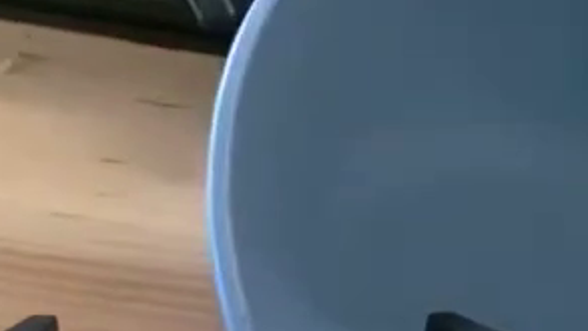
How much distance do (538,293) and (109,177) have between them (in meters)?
0.115

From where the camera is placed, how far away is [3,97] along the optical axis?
17.3 centimetres

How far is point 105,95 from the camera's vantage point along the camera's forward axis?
0.181 meters

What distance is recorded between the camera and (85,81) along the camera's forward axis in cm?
18.1

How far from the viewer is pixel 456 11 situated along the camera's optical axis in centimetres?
15.9

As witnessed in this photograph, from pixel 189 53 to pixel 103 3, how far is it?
0.092ft

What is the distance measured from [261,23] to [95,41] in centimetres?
8.9

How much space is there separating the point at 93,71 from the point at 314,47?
0.256ft

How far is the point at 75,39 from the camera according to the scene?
7.29 inches

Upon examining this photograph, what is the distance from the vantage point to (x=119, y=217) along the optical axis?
16.7 cm

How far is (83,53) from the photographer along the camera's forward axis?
0.184 m

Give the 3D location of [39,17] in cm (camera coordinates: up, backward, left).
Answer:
(4.3, -18.3, 7.4)

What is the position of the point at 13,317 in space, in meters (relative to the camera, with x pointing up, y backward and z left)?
(-0.038, -0.151, 0.070)

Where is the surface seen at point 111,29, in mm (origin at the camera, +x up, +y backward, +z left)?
(40, -186, 53)

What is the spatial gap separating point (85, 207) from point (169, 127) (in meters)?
0.033

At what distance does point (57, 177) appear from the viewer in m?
0.168

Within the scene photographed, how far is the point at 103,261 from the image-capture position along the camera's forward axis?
162 mm

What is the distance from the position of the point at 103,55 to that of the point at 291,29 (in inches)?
3.21
